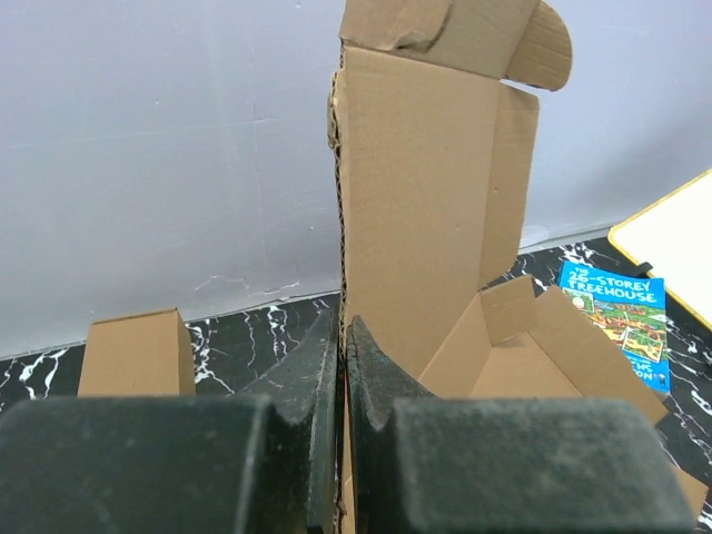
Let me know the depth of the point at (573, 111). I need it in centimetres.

Somewhere near 59.0cm.

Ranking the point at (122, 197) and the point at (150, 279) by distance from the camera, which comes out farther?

The farther one is the point at (150, 279).

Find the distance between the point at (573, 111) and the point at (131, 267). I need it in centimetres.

It's about 60.4cm.

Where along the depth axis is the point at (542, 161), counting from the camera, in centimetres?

Approximately 62.6cm.

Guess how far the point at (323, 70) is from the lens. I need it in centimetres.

Somewhere near 44.5cm.

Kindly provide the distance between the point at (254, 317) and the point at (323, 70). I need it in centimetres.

30.4cm or so.

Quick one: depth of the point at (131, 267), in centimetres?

50.2cm.

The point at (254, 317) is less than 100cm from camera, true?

yes

